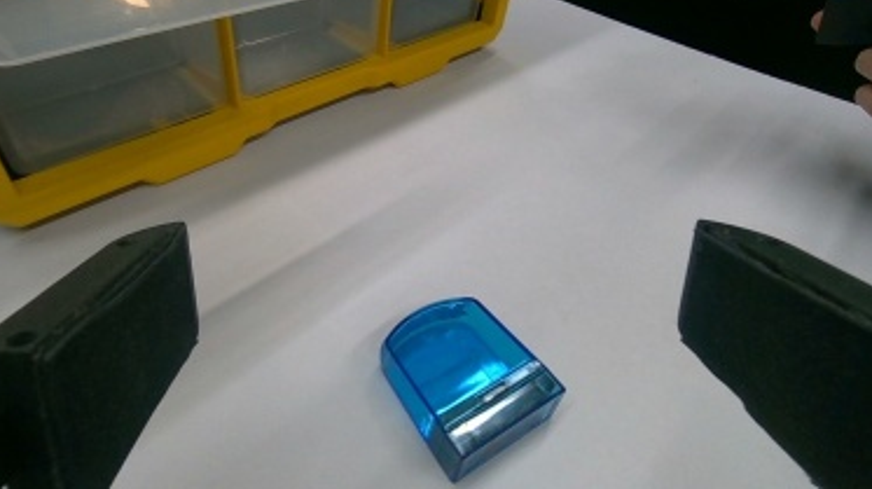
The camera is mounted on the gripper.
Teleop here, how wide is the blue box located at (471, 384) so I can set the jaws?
About 2.0 inches.
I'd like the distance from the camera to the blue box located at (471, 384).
About 7.4 inches.
